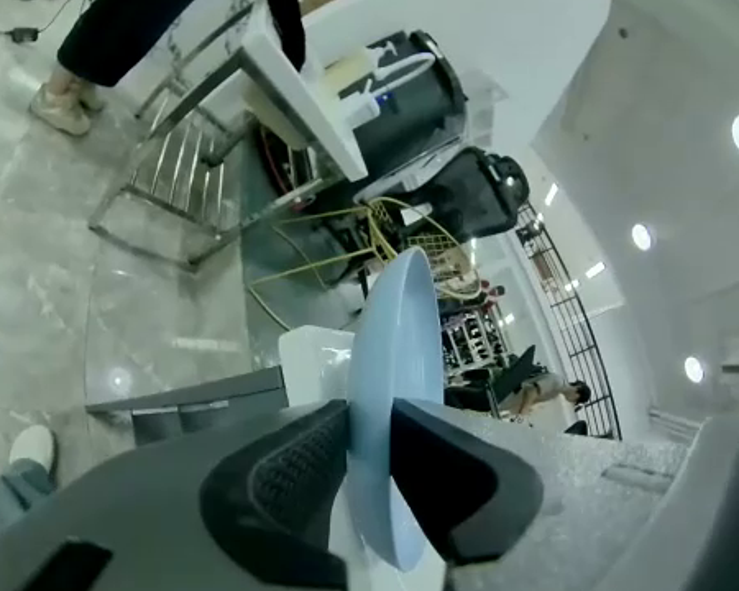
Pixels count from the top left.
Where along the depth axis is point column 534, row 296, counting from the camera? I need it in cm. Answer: ~489.3 cm.
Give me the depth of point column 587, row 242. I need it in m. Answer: ~4.618 m.
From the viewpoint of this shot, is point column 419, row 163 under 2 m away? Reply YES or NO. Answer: YES.
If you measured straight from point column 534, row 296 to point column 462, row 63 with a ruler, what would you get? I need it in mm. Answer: ~4771 mm.
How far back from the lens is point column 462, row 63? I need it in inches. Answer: ~66.1 in.
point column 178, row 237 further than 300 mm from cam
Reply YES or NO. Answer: YES.
